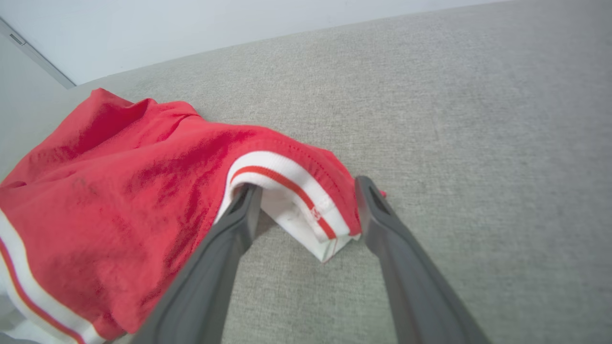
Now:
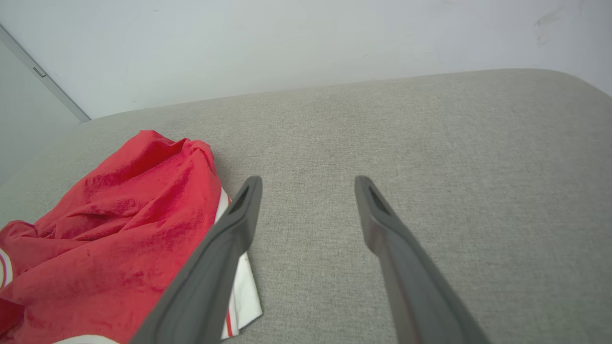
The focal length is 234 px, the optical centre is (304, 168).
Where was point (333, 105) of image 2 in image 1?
[341, 47]
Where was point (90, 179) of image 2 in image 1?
[34, 155]
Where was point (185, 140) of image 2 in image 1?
[149, 102]
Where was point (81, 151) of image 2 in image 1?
[48, 122]
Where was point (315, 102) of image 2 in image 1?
[317, 44]
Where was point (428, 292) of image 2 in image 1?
on the gripper
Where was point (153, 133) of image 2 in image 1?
[102, 92]
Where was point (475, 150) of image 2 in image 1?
[558, 99]
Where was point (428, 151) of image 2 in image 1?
[485, 101]
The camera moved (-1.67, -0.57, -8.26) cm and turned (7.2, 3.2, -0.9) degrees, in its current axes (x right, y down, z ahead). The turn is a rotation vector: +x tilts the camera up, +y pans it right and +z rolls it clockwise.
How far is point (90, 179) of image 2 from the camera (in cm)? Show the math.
Match in image 1: (34, 155)
Lens distortion: too large to triangulate
Estimated depth ≈ 30.4 cm
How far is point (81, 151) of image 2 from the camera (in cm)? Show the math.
Match in image 1: (48, 122)
Lens distortion: too large to triangulate
Estimated depth ≈ 43.6 cm
